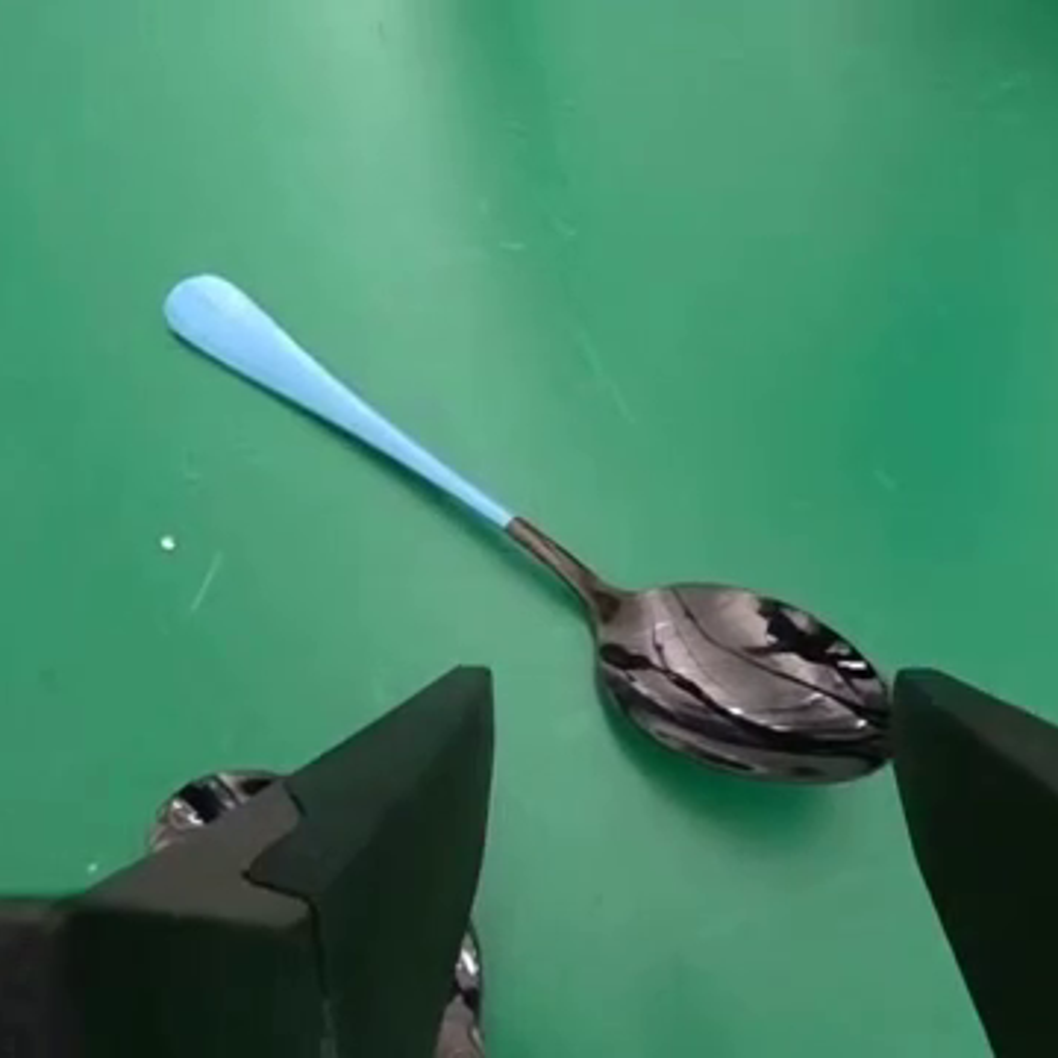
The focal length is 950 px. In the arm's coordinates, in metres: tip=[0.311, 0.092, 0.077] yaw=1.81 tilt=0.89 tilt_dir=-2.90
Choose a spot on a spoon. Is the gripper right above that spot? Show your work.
Spoon: pixel (730, 674)
Going straight down, the gripper lands at: (662, 857)
Error right in the image ≈ 0.012 m
Error up in the image ≈ 0.030 m
Image right, in the arm's axes = (cos(yaw), sin(yaw)) = (cos(1.81), sin(1.81)) = (-0.237, 0.972)
Image up, in the arm's axes = (-sin(yaw), cos(yaw)) = (-0.972, -0.237)
Move = error right × image right + error up × image up = 0.012 × (-0.237, 0.972) + 0.030 × (-0.972, -0.237) = (-0.032, 0.005) m
New position = tip + move = (0.311, 0.092) + (-0.032, 0.005) = (0.279, 0.097) m
Length of the move = √((-0.032)² + 0.005²) = 0.032 m
Lined up (within 0.02 m)? 0.032 ≥ 0.02, so no
